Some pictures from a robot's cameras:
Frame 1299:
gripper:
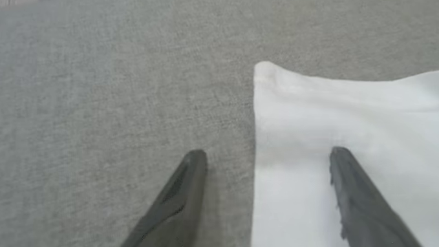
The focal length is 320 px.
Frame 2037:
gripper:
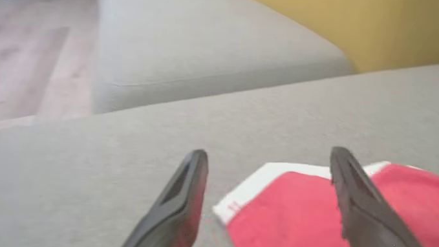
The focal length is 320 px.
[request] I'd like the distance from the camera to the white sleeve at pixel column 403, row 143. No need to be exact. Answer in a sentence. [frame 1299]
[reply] The estimated depth of the white sleeve at pixel column 403, row 143 from the camera is 11 centimetres.
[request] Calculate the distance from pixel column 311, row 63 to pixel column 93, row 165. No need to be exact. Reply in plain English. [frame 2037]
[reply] Straight-line distance, pixel column 311, row 63 to pixel column 93, row 165: 51 centimetres.
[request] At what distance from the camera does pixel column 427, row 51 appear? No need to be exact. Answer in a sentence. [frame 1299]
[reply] Relative to the camera, pixel column 427, row 51 sits at a depth of 14 centimetres.
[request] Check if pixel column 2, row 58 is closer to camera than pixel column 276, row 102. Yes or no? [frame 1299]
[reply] No
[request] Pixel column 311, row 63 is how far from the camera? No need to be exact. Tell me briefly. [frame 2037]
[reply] The camera depth at pixel column 311, row 63 is 67 centimetres.
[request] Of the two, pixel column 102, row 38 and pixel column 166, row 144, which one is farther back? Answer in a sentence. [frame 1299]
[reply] Between pixel column 102, row 38 and pixel column 166, row 144, the object deeper in the scene is pixel column 102, row 38.
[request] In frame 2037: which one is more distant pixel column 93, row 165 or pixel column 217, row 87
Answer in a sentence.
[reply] Given pixel column 93, row 165 and pixel column 217, row 87, the farther one from the lens is pixel column 217, row 87.
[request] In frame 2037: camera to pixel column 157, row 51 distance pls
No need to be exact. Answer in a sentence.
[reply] The distance between the lens and pixel column 157, row 51 is 67 centimetres.
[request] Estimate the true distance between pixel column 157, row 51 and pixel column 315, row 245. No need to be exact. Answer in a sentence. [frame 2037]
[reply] A string stretched from pixel column 157, row 51 to pixel column 315, row 245 would measure 57 centimetres.
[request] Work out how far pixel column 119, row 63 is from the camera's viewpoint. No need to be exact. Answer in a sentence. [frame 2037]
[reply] Seen from the camera, pixel column 119, row 63 lies at a depth of 66 centimetres.
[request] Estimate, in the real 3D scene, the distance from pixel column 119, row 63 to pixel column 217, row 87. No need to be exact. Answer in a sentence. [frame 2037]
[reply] Between pixel column 119, row 63 and pixel column 217, row 87, the distance is 20 centimetres.
